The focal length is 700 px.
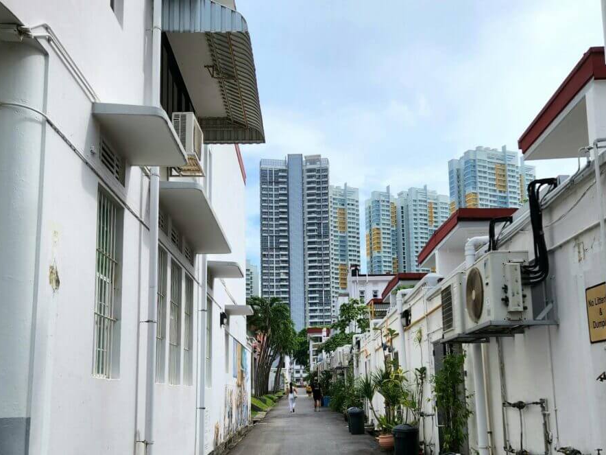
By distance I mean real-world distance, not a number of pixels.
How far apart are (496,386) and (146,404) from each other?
181 inches

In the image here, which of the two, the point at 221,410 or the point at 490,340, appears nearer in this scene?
the point at 490,340

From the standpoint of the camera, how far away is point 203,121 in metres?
15.1

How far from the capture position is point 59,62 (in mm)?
6127

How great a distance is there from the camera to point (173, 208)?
1128 cm

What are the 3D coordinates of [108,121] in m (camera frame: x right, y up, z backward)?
(-2.02, 1.10, -7.30)

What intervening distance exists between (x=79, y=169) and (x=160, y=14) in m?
4.13

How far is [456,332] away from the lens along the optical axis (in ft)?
29.4

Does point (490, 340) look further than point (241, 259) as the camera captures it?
No

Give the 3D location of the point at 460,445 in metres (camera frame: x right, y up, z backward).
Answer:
(2.62, -3.63, -11.70)

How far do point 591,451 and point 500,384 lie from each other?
9.24 ft

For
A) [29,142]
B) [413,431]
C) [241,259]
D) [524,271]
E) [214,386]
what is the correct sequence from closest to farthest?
[29,142]
[524,271]
[413,431]
[214,386]
[241,259]

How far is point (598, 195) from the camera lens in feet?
19.7

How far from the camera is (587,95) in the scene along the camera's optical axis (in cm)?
1021

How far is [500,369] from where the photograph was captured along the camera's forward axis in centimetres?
904

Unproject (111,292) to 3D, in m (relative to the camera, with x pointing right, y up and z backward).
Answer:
(-2.20, -0.75, -8.07)

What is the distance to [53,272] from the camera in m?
5.79

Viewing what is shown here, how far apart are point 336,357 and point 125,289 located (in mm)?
35227

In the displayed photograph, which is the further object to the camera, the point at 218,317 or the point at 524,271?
the point at 218,317

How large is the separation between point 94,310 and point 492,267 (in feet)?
13.5

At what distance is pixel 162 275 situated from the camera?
11.2 meters

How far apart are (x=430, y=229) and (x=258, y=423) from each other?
4916 centimetres

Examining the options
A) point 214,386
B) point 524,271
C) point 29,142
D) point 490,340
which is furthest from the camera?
point 214,386
